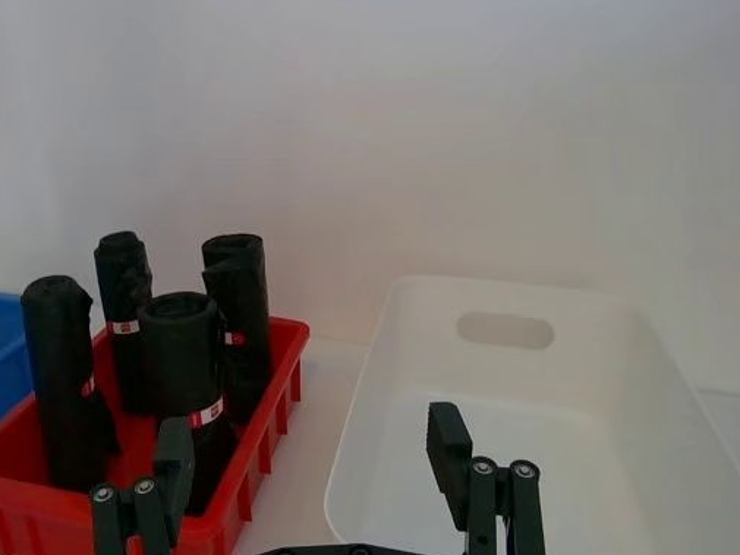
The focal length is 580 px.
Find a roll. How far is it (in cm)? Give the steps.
Location: (79, 431)
Edges: (35, 389), (92, 379)
Size in the image = sqrt((92 - 35)^2 + (389 - 379)^2) = 58 px
Actual size ≈ 3.7 cm
Distance = focal length * actual size / size in the image = 580 * 3.7 / 58 = 37.0 cm
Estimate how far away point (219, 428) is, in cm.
37.6
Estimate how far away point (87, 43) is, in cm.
57.1
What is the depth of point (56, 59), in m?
0.588
